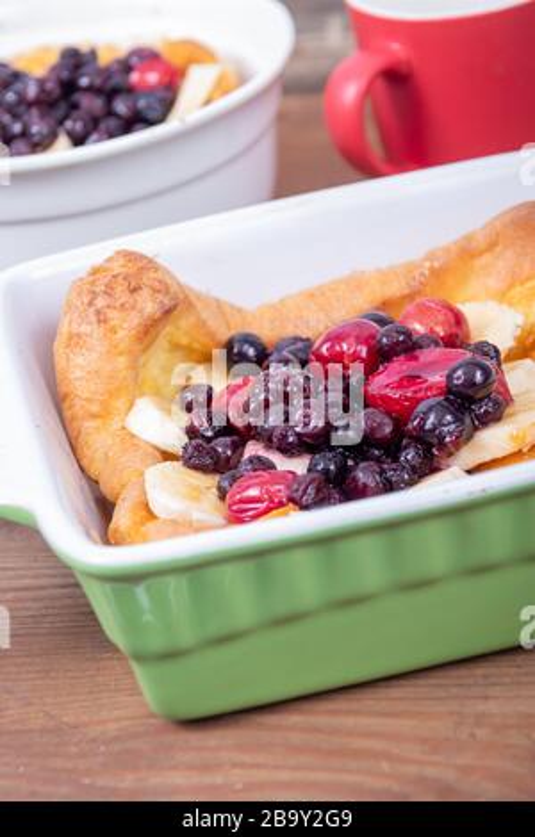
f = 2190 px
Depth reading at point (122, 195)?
81.0 cm

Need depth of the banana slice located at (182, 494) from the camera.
67.6 cm

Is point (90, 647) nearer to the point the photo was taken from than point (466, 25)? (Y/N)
Y

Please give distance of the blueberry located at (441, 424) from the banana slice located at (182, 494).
8.3 cm

